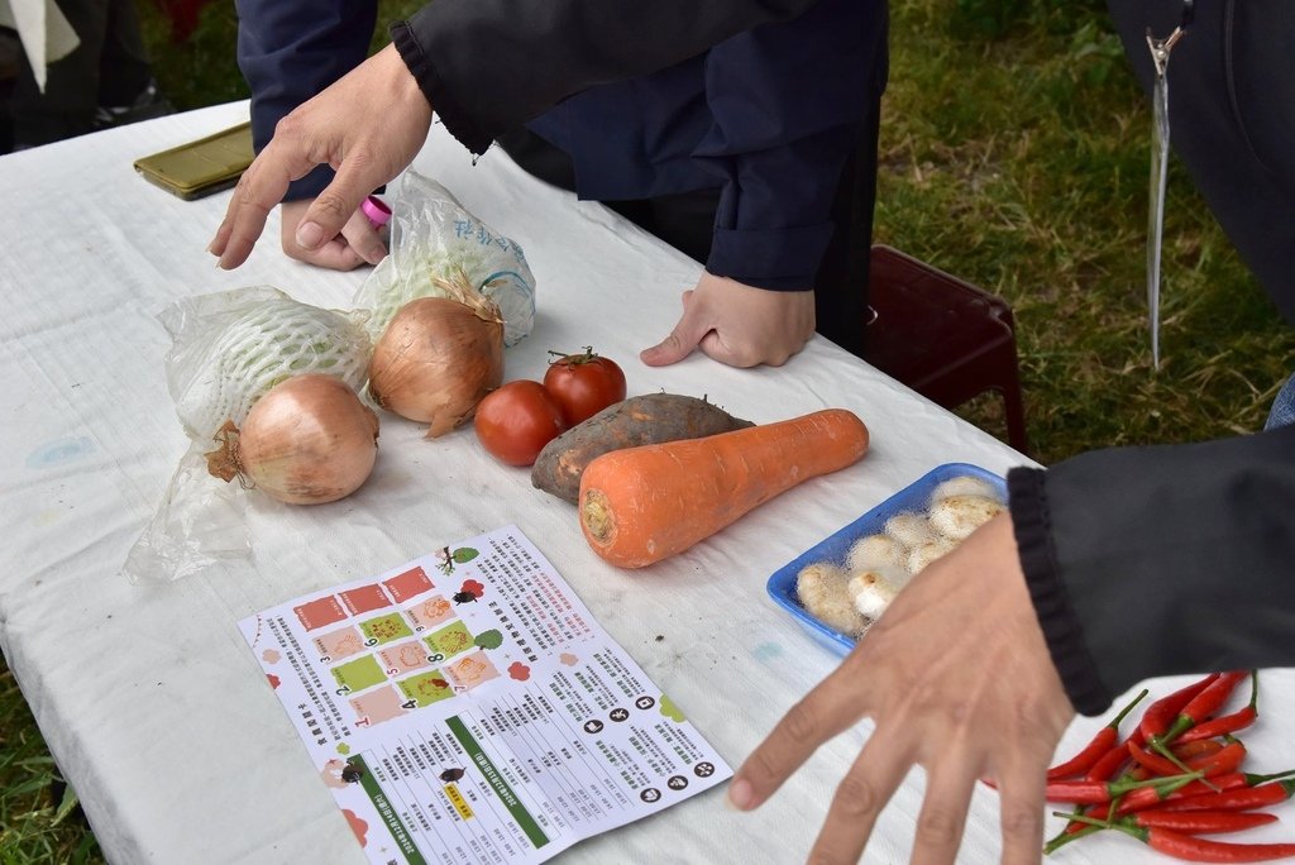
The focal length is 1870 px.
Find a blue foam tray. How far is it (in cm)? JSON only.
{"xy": [855, 533], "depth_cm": 111.0}
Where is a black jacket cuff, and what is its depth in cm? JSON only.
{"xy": [1052, 593], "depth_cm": 82.3}
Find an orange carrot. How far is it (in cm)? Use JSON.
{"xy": [705, 482], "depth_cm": 113.2}
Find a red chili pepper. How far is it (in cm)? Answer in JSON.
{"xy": [1113, 789], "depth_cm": 95.4}
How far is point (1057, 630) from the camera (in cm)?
82.1
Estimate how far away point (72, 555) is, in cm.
113.1
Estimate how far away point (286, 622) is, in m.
1.082
